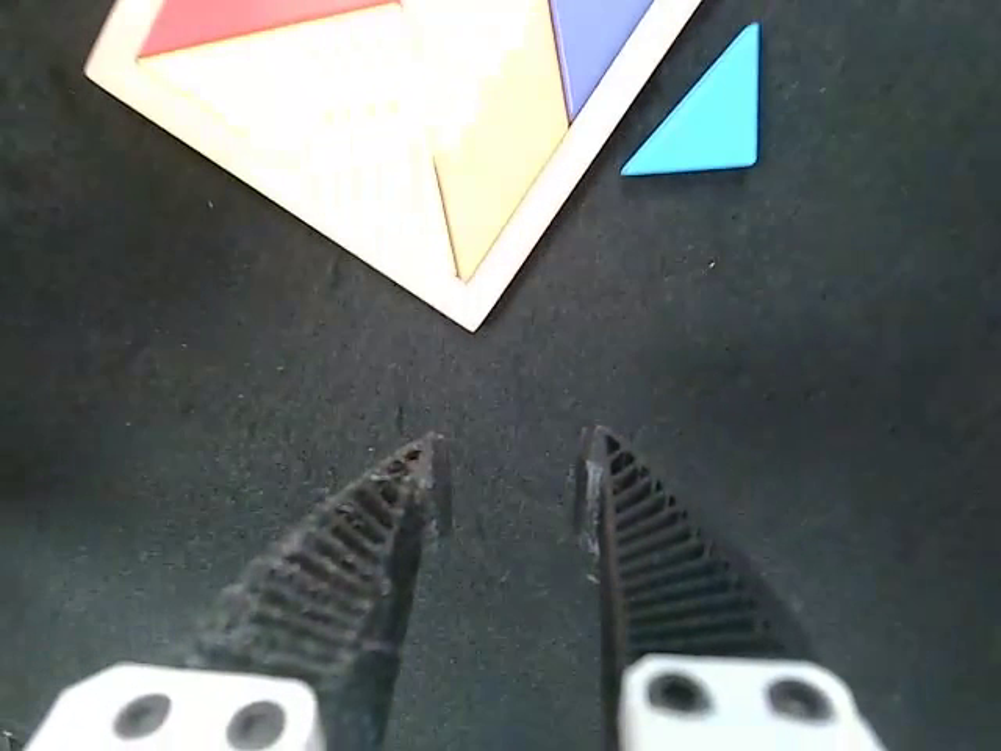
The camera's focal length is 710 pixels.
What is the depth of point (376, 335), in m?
0.205
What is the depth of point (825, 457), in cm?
21.5
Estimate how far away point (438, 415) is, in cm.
21.2
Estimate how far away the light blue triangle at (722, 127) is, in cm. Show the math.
True size ≈ 2.5 cm
Edges: (685, 95), (757, 157)
Size in the image = sqrt((757 - 685)^2 + (157 - 95)^2) = 95 px
Distance = focal length * true size / size in the image = 710 * 2.5 / 95 = 18.7 cm
